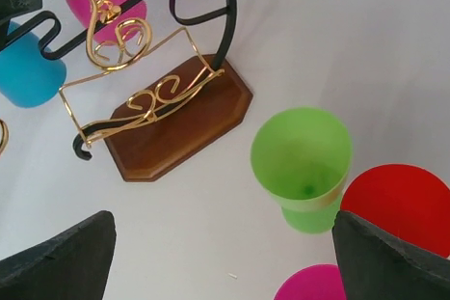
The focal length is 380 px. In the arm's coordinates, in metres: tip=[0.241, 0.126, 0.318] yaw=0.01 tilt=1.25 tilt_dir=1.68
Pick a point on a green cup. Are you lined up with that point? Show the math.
Green cup: at (303, 150)
Spot straight below the gripper: (296, 276)
Gap right in the picture: about 0.024 m
Gap up in the picture: about 0.111 m
Picture right, in the arm's axes = (cos(yaw), sin(yaw)) = (cos(0.01), sin(0.01)) = (1.000, 0.010)
Picture up, in the arm's axes = (-sin(yaw), cos(yaw)) = (-0.010, 1.000)
Move = gap right * picture right + gap up * picture up = 0.024 * (1.000, 0.010) + 0.111 * (-0.010, 1.000) = (0.023, 0.111) m
Target = tip + move = (0.241, 0.126) + (0.023, 0.111) = (0.264, 0.237) m
Distance to move = sqrt(0.023^2 + 0.111^2) = 0.113 m
Lined up (within 0.02 m)? 0.113 >= 0.02, so no
